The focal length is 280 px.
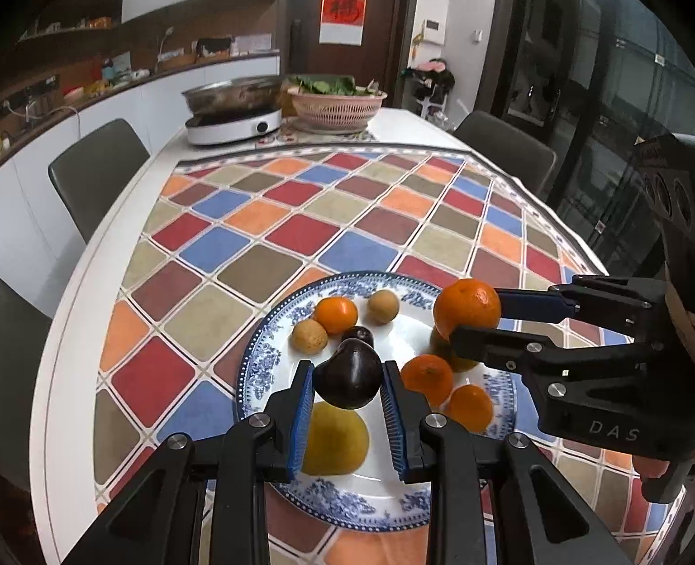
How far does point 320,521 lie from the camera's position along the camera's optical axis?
5.13 inches

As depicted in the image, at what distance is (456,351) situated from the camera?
0.132m

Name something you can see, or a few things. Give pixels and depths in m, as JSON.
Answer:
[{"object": "blue-and-white plate", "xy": [278, 348], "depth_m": 0.210}, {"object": "dark purple plum", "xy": [348, 380], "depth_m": 0.106}, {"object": "yellow pear", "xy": [337, 439], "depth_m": 0.135}, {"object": "steel pan", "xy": [235, 106], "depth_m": 0.497}]

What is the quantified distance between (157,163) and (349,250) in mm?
546

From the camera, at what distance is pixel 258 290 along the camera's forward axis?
0.261 meters

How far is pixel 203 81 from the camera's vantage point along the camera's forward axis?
1.192 m

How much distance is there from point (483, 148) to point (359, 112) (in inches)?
15.41

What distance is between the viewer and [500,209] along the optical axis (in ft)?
1.423

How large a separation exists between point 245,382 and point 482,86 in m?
2.040

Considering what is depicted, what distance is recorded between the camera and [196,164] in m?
0.479

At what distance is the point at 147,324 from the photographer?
0.725 feet

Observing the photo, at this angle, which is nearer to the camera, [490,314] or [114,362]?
[490,314]

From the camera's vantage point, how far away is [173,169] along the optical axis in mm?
466

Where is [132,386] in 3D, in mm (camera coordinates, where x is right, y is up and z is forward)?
(-187, -87, 176)

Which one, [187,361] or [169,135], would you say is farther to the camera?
[169,135]

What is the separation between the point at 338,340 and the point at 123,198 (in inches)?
19.93

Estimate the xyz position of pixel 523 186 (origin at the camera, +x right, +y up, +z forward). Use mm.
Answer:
(429, 241, 554)

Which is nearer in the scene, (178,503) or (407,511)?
(178,503)
